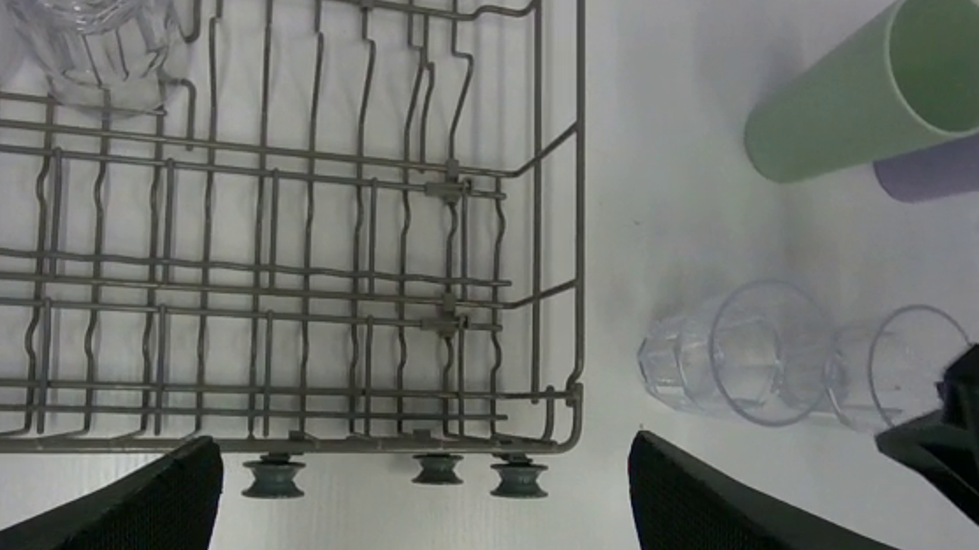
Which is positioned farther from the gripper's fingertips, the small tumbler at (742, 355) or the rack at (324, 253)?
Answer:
The small tumbler
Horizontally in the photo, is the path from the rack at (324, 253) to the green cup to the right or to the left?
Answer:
Right
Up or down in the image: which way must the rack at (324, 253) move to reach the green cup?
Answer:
Up
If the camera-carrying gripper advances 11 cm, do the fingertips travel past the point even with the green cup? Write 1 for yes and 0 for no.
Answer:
0
